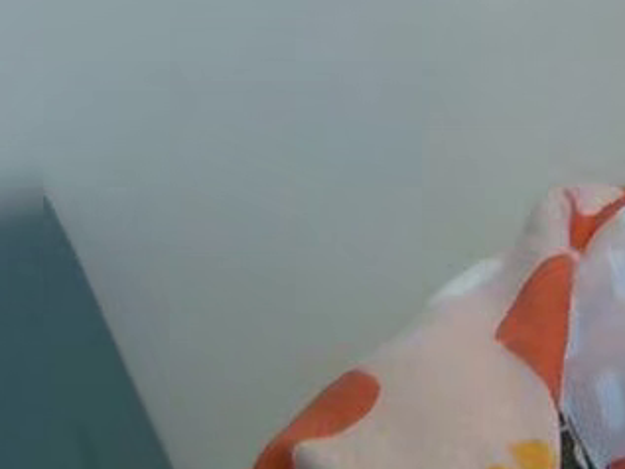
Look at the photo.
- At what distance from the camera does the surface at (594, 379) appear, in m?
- 0.108 m.
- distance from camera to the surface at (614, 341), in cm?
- 11.1 cm.
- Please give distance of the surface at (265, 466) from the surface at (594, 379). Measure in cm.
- 4.7 cm.
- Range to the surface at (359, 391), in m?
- 0.101 m.
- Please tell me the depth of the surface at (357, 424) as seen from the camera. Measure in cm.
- 9.4 cm.
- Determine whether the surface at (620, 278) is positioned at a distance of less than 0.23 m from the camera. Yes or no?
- Yes.
